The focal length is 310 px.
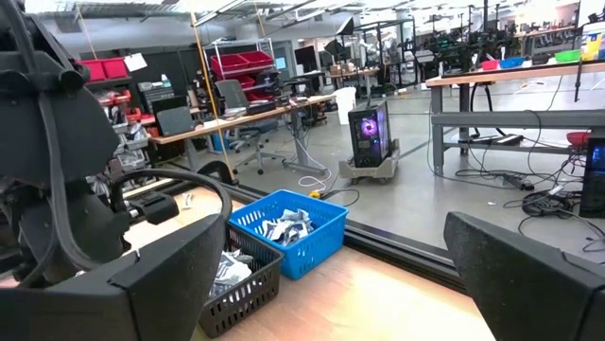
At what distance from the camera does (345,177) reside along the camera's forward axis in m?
2.71

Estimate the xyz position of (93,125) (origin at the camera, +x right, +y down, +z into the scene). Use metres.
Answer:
(-0.140, -0.031, 0.200)

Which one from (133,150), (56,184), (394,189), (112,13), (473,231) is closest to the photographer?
(473,231)

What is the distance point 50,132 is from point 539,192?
2.45 meters

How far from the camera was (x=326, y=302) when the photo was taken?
332 mm

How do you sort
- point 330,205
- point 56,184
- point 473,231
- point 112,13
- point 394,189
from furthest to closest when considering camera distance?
point 112,13 → point 394,189 → point 330,205 → point 56,184 → point 473,231

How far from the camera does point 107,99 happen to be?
6.372 feet

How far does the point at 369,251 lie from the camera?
15.78 inches

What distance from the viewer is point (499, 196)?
6.807 ft

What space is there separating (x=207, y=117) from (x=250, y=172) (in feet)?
2.82

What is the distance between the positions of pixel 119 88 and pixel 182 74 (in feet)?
5.94

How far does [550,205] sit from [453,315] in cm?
205.7

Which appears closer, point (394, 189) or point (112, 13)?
point (394, 189)

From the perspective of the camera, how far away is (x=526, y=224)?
5.672 ft

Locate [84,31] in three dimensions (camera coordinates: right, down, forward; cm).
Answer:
(-258.9, -164.3, 355.5)

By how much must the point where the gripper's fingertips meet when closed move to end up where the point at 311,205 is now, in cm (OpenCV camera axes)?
(-0.1, 3.2, 36.0)

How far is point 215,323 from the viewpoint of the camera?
12.06 inches

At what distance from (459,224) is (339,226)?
1.026 feet

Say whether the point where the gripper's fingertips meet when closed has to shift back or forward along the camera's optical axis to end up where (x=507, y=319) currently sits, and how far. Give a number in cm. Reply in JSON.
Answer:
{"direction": "back", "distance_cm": 3.1}

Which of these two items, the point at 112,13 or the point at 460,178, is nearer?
the point at 460,178

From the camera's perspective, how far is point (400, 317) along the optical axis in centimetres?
29.6

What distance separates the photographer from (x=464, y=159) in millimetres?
2749

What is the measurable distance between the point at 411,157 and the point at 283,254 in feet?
9.49

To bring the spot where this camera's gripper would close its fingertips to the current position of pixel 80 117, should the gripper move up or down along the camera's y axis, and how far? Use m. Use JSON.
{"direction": "up", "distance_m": 0.053}

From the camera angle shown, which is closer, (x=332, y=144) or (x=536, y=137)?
(x=536, y=137)

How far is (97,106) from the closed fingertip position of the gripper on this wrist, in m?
0.19

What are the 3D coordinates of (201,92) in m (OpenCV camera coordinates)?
(-1.009, -0.776, 2.981)
